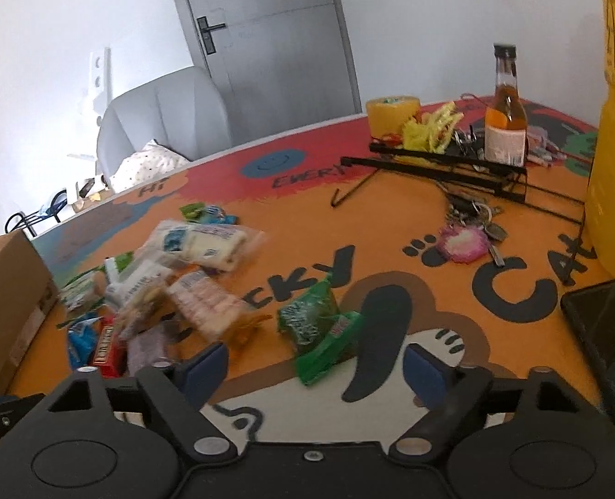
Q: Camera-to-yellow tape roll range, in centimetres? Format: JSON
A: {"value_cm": 44.7}
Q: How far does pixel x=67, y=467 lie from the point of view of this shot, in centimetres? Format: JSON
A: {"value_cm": 4.0}
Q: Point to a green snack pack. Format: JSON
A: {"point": [317, 329]}
